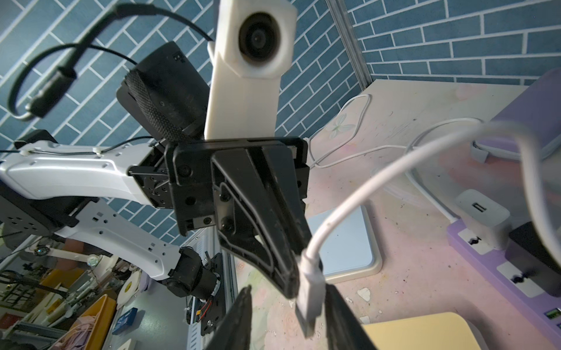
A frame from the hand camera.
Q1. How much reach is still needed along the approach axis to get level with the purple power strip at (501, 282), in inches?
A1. It's 3.4 in.

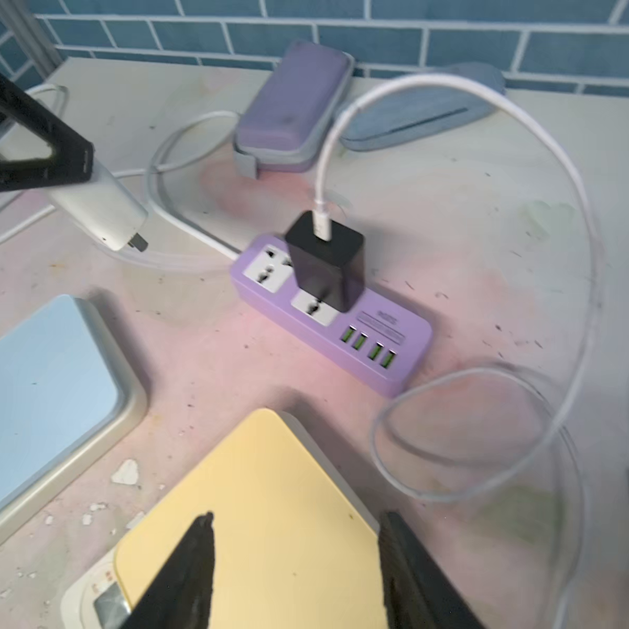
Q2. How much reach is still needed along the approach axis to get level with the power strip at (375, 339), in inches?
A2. It's 5.8 in.

